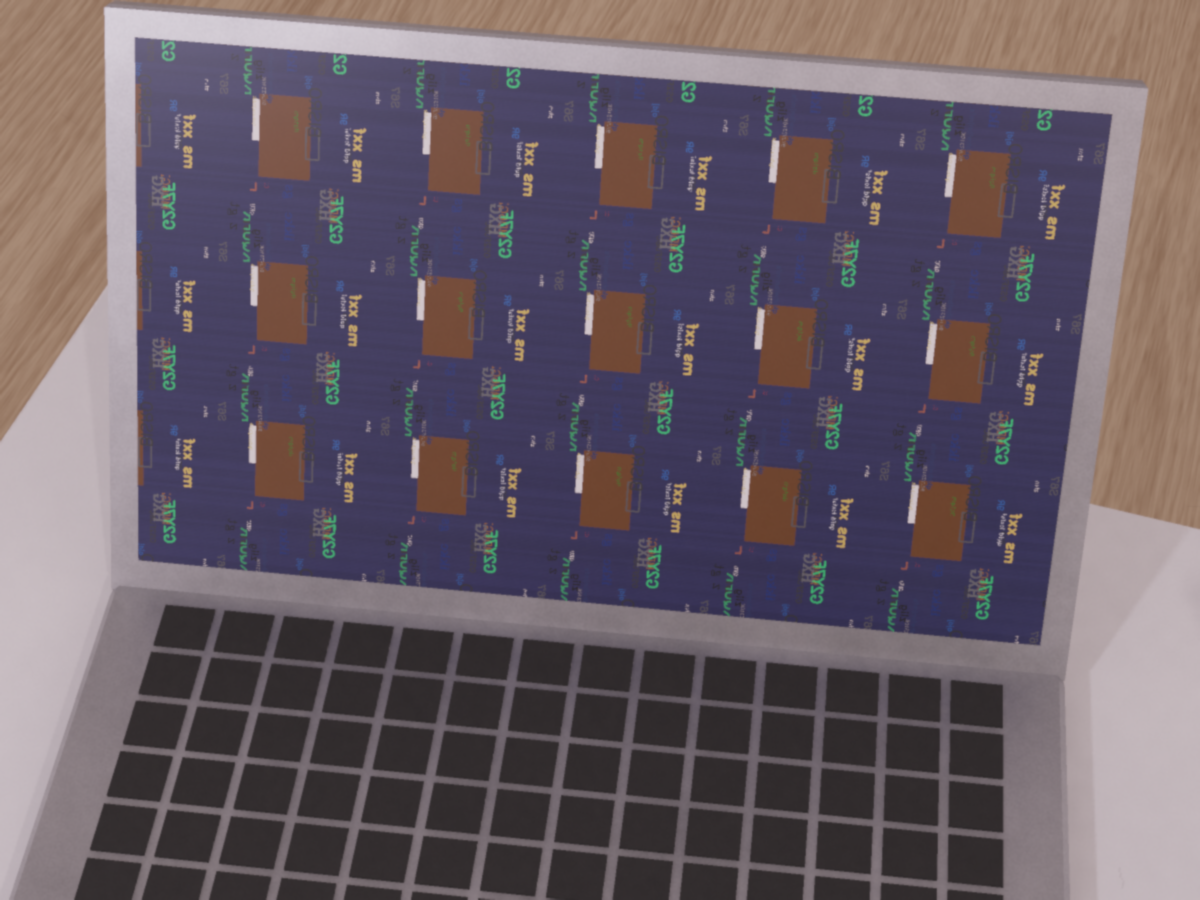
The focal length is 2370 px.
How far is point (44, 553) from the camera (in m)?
0.779
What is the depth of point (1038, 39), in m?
2.527
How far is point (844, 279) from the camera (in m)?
0.697
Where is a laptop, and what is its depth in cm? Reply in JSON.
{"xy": [586, 468], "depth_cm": 72.5}
